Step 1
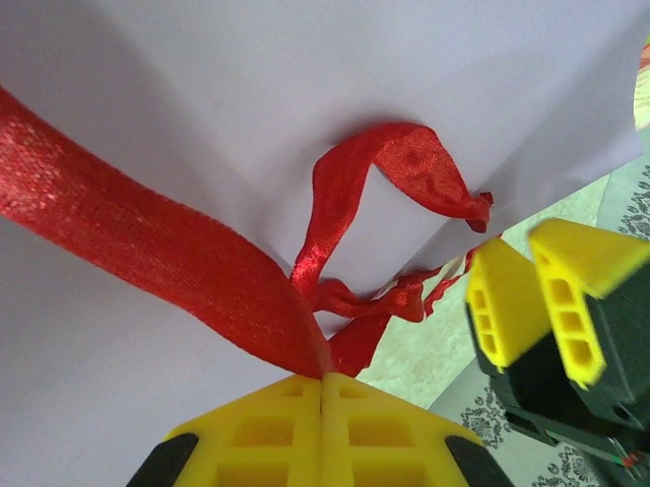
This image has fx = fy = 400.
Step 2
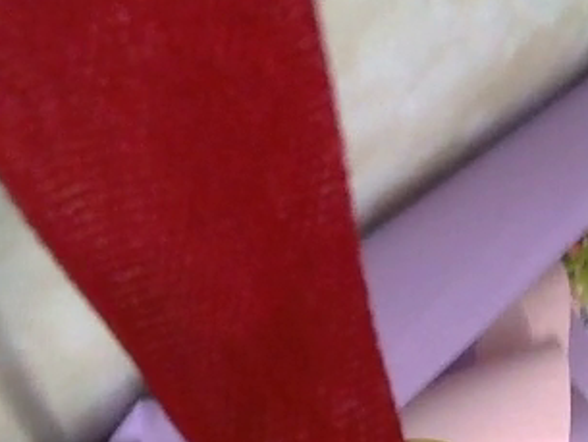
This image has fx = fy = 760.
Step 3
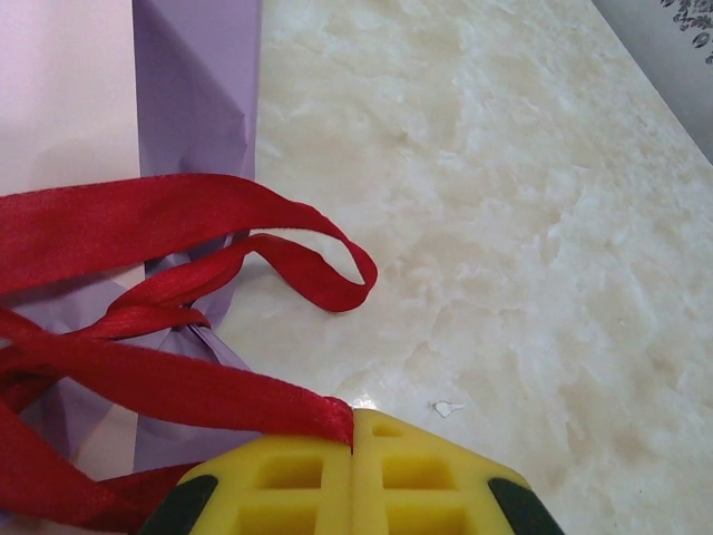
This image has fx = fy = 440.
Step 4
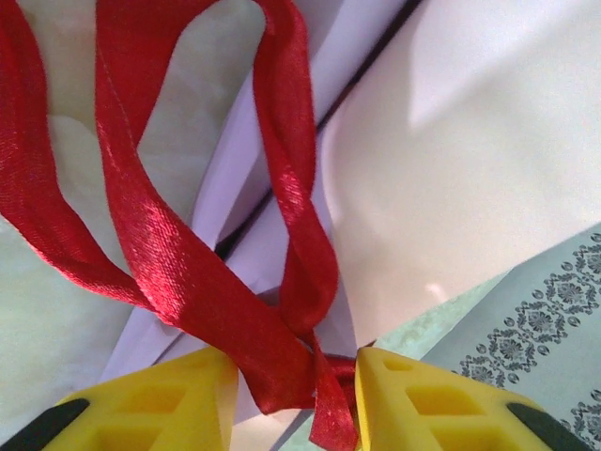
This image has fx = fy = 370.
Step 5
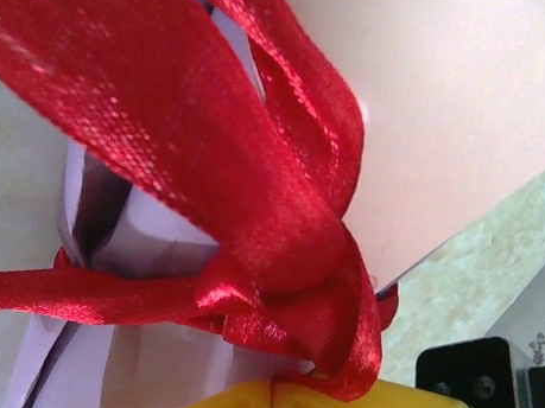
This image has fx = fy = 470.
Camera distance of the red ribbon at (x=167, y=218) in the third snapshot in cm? 10.9
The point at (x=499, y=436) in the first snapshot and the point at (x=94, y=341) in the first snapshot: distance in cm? 65.4
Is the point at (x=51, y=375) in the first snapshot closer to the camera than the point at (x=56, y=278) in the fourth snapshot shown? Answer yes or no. no
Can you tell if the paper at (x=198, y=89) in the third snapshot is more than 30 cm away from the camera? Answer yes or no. no
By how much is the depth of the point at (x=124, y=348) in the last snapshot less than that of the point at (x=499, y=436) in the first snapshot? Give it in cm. 53.3
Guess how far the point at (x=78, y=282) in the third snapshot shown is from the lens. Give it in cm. 10.0
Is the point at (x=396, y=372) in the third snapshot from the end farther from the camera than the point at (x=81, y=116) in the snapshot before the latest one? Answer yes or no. yes
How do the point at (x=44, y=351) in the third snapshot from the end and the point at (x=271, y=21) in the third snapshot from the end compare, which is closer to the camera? point at (x=44, y=351) in the third snapshot from the end
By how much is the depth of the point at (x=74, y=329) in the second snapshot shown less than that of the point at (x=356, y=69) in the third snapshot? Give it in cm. 9.3
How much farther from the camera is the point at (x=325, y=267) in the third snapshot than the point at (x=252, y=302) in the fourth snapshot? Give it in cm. 10.1
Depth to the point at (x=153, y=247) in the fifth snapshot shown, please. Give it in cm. 8.9
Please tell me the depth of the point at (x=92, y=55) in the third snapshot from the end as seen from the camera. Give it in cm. 10.0
